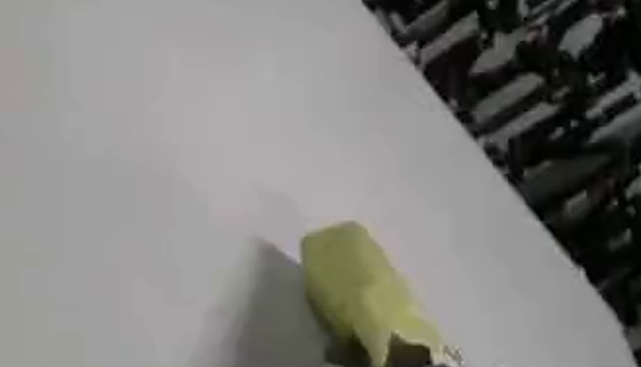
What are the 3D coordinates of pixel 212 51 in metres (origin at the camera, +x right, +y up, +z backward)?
(-0.051, 0.062, -0.305)

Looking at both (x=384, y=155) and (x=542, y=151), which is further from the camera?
(x=542, y=151)

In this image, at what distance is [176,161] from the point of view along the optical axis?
0.784ft

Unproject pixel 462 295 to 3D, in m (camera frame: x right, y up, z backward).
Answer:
(0.091, -0.072, -0.409)

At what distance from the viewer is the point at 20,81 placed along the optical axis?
197 mm

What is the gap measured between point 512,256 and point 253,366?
395 mm

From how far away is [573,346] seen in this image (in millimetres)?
576

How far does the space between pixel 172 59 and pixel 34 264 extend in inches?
5.10

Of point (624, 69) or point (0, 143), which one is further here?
point (624, 69)

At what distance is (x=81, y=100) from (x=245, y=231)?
7.7 centimetres

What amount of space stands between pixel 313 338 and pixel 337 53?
25.6 cm

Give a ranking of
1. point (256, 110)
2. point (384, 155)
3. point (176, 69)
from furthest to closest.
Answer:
point (384, 155), point (256, 110), point (176, 69)

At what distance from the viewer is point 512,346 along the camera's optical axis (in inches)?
17.09

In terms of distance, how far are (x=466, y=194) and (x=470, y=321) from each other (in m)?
0.166

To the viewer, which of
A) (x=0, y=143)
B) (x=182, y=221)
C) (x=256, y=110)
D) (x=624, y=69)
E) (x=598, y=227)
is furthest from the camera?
(x=598, y=227)

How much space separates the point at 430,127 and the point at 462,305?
20.5 cm

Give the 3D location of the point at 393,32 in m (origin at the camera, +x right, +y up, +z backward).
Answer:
(0.147, 0.302, -1.291)

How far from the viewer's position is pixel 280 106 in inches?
13.21

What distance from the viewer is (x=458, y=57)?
1081 mm

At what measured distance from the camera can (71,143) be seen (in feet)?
0.656

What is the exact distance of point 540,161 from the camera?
1.527m

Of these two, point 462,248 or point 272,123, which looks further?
point 462,248

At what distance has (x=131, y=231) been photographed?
0.661 ft
